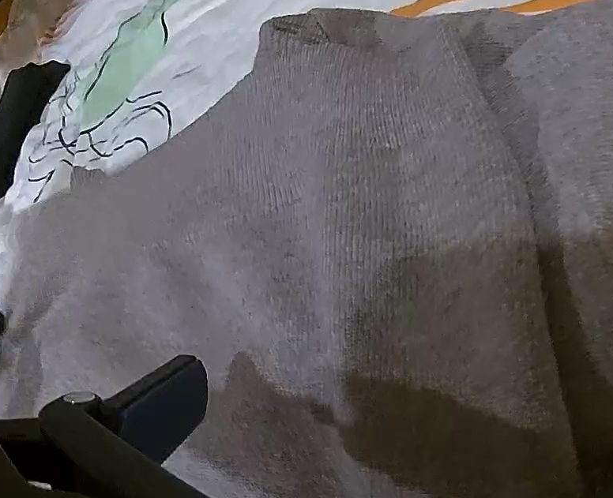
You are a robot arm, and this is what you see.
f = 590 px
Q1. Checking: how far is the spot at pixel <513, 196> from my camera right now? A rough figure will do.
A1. approximately 0.12 metres

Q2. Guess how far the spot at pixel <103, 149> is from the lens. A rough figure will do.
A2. approximately 0.45 metres

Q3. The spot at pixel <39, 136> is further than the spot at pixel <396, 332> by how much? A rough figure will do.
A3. approximately 0.52 metres

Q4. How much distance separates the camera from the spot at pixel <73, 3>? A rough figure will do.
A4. approximately 0.93 metres

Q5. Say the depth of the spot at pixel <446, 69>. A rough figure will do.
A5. approximately 0.15 metres

